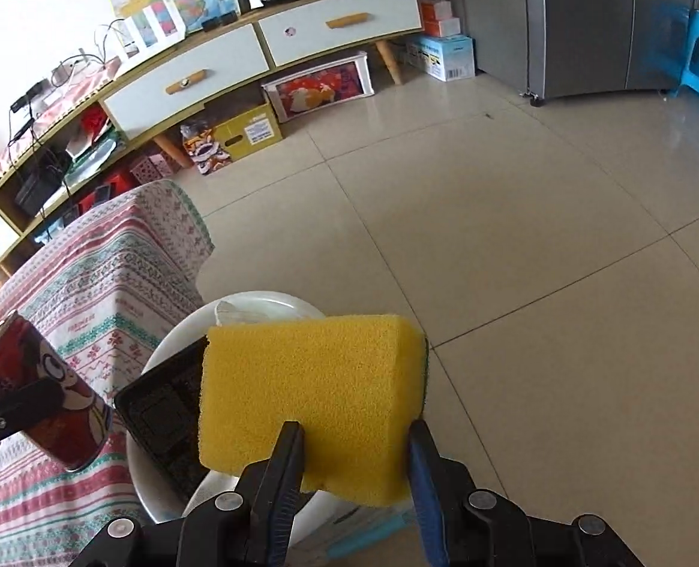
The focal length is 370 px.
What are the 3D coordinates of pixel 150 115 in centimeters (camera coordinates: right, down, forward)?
(-57.8, -51.7, 90.2)

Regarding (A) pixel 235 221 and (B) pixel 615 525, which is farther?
(A) pixel 235 221

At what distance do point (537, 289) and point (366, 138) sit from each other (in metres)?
0.616

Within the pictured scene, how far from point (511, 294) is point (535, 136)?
1.742 ft

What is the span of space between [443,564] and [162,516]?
0.701ft

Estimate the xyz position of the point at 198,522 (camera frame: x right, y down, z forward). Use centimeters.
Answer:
(-3.3, 4.9, 6.1)

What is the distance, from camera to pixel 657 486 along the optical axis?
327 mm

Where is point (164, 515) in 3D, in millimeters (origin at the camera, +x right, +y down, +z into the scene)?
(-126, 148, 187)

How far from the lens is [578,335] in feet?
1.634

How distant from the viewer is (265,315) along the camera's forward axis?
0.894 feet

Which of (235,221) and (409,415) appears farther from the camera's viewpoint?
(235,221)

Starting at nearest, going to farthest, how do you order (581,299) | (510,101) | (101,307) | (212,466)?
(212,466) < (101,307) < (581,299) < (510,101)

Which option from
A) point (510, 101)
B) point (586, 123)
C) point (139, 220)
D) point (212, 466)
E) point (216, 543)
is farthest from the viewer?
point (510, 101)

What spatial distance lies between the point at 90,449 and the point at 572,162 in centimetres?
97.7

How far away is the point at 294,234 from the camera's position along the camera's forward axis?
0.774 metres

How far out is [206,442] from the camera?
0.130m

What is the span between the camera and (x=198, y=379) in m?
0.259

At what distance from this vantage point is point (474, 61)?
107.1 cm

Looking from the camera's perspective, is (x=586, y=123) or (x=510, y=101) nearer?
(x=586, y=123)

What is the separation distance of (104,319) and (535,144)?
0.946 metres

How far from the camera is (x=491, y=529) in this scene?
0.060 m

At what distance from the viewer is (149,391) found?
0.230m

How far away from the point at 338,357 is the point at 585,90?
4.009 ft
